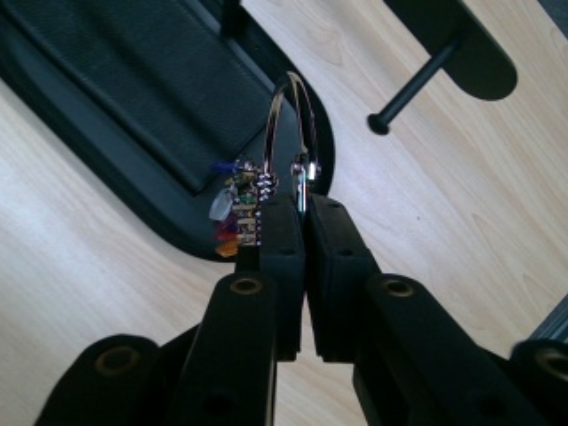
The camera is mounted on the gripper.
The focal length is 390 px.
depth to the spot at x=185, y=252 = 296 millimetres
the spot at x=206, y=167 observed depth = 296 millimetres
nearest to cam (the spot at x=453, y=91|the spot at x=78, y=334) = the spot at x=78, y=334
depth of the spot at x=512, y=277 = 357 millimetres
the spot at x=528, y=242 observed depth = 358 millimetres
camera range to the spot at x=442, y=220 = 341 millimetres
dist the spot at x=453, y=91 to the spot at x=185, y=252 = 263 millimetres
